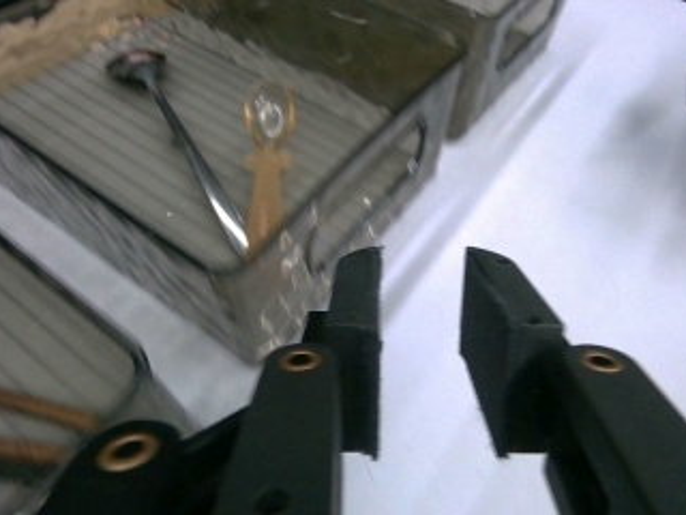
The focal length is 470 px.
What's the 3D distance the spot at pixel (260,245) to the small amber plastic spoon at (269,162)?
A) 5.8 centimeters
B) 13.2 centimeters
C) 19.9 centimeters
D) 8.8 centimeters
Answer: B
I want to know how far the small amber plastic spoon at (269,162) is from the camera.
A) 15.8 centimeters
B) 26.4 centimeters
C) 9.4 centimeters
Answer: B
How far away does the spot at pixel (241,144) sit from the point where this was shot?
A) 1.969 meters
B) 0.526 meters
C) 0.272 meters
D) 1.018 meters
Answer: C
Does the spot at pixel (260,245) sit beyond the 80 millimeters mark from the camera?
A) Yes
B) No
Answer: A
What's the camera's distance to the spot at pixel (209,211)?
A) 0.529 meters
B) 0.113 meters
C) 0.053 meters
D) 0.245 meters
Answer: D
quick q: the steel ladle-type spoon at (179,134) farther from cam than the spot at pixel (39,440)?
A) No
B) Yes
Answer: B
